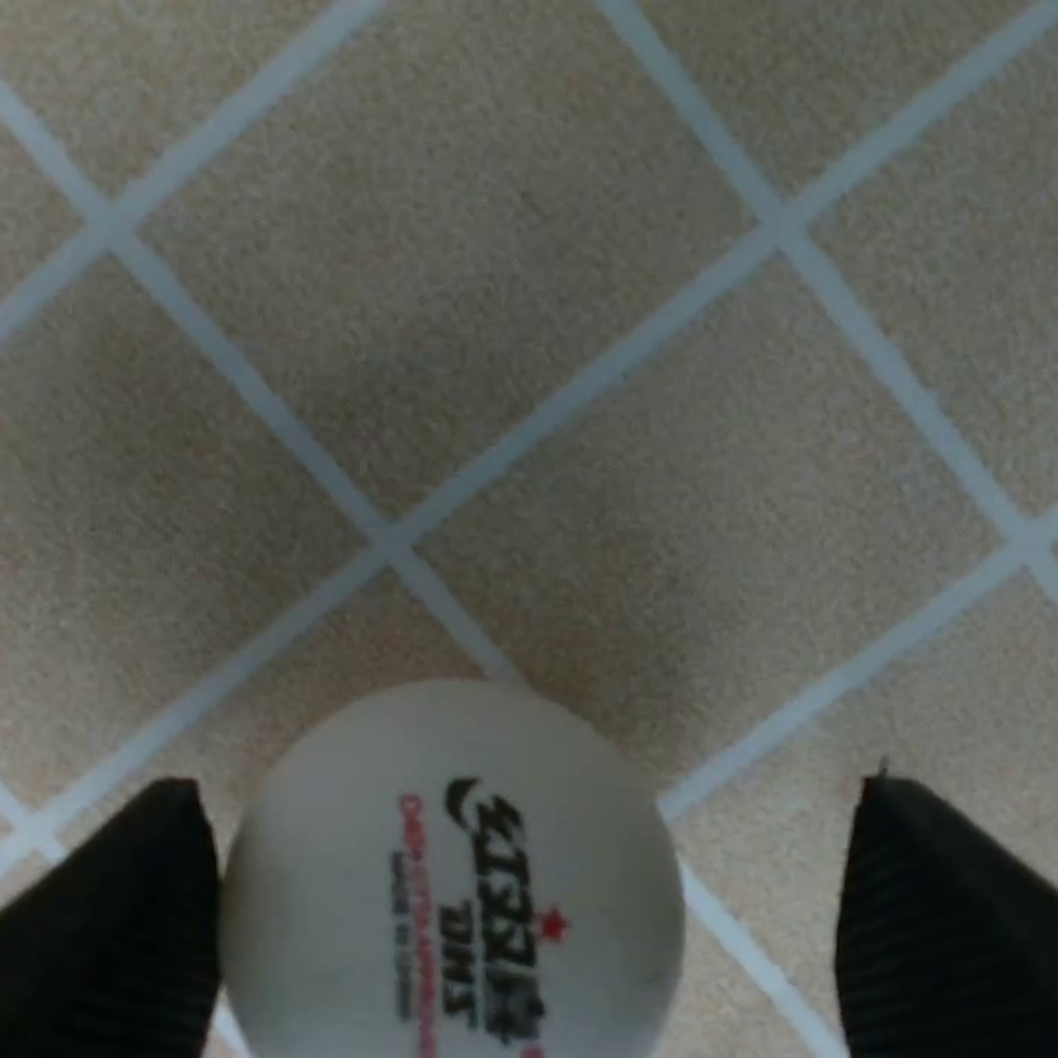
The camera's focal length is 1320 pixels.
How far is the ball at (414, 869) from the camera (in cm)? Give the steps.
Physical span: about 3.7 cm
Edges: (227, 869), (678, 869)
Span in pixels = 678 - 227 = 451 px
Depth = focal length * physical span / span in pixels = 1320 * 3.7 / 451 = 10.8 cm
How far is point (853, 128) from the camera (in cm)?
12.1
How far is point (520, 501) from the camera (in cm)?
12.9
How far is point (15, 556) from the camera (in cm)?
13.0
